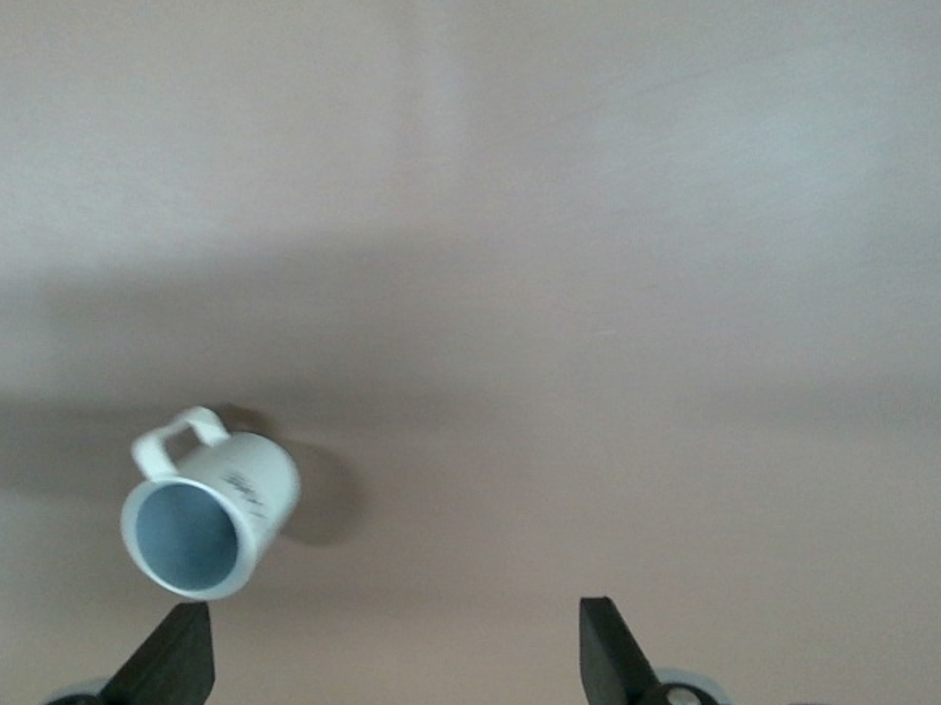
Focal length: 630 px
(1) What is the lateral distance, with direction, from the gripper tips to the cup seen at (204, 516)? Roughly is fine.
Solution: left by 15 centimeters
(2) What is the projected distance from the fingertips to the cup seen at (204, 516) along the approach direction? Roughly is fine.
Solution: 27 centimeters
